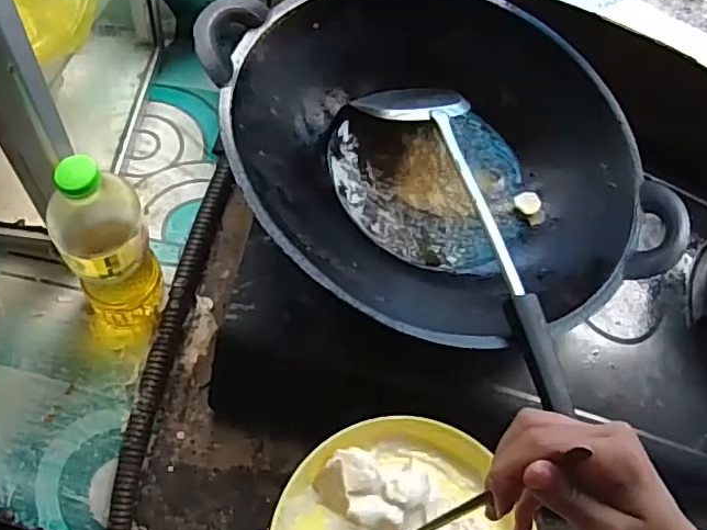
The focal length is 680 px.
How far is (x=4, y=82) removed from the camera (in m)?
0.40

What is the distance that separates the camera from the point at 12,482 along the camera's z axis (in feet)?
1.83

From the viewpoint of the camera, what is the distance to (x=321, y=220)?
0.55 m

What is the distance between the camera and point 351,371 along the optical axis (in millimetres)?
590

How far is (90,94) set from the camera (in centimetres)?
69.8

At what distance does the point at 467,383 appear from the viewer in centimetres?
59.2

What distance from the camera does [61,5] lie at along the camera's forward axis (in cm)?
47.9

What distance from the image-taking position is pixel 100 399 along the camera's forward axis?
0.61 m
